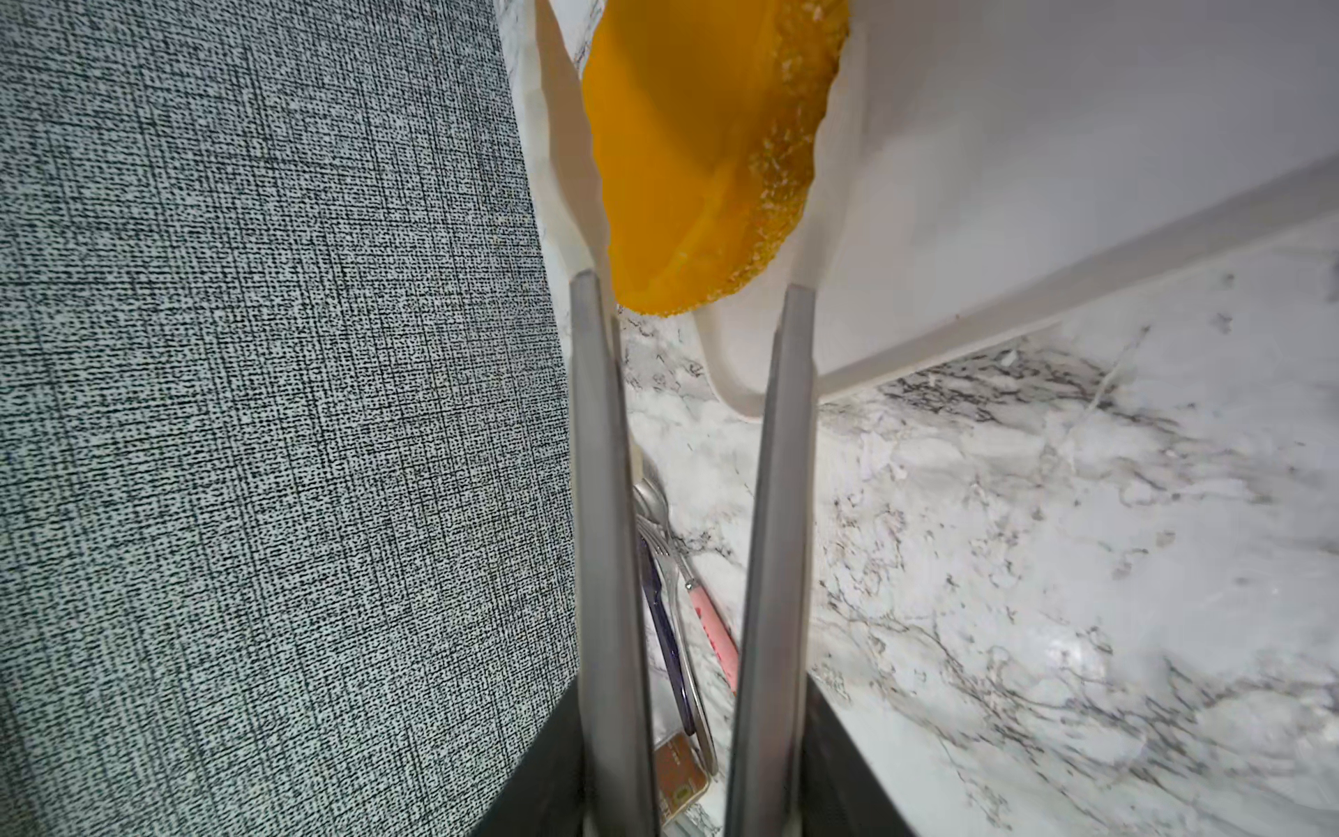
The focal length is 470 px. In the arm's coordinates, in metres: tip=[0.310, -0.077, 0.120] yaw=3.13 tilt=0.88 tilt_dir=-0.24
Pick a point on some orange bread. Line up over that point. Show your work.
Orange bread: at (694, 145)
Spot straight below the gripper: (937, 508)
Error right in the image ≈ -0.056 m
Error up in the image ≈ 0.110 m
Image right, in the arm's axes = (cos(yaw), sin(yaw)) = (cos(3.13), sin(3.13)) = (-1.000, 0.012)
Image up, in the arm's axes = (-sin(yaw), cos(yaw)) = (-0.012, -1.000)
Move = error right × image right + error up × image up = -0.056 × (-1.000, 0.012) + 0.110 × (-0.012, -1.000) = (0.055, -0.111) m
Target = tip + move = (0.310, -0.077) + (0.055, -0.111) = (0.365, -0.188) m
Length of the move = √(0.055² + (-0.111)²) = 0.124 m
Lined up already (within 0.02 m)? 0.124 ≥ 0.02, so no
